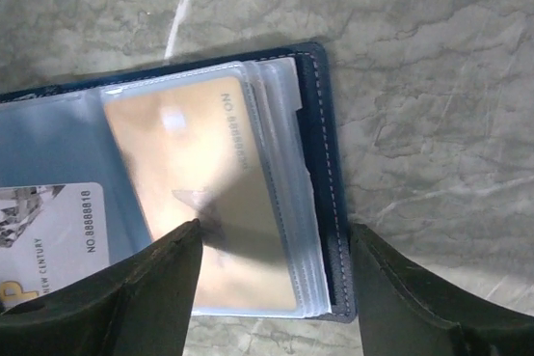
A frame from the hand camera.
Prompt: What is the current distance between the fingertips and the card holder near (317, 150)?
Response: 33 millimetres

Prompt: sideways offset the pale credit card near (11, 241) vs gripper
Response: 87 millimetres to the left

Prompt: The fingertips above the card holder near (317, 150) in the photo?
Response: no

